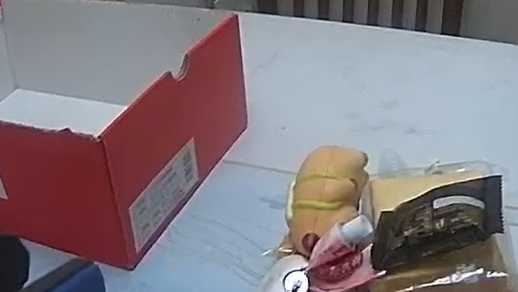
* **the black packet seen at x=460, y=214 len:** 8.0 cm
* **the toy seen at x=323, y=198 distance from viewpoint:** 42.3 cm
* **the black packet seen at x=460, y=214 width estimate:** 3.7 cm
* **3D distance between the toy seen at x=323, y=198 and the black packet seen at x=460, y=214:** 9.2 cm
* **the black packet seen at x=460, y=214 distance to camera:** 37.2 cm
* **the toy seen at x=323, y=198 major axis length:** 7.3 cm
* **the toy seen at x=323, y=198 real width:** 4.5 cm
